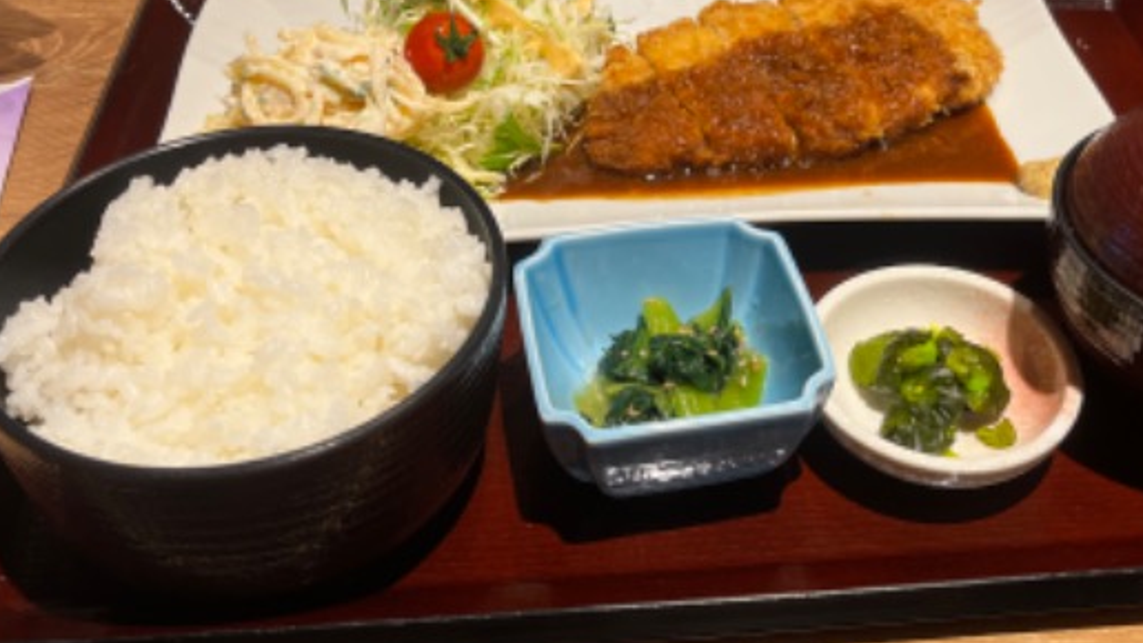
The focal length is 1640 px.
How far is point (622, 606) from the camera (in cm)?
40.8
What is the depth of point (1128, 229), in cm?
42.9
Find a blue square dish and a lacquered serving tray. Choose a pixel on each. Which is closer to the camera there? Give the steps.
Blue square dish: at (691, 282), depth ≈ 48.3 cm
Lacquered serving tray: at (724, 537), depth ≈ 43.1 cm
Comparison: 43.1 < 48.3
Answer: lacquered serving tray
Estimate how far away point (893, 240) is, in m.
0.52
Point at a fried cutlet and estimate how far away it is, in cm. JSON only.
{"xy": [791, 80], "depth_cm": 58.0}
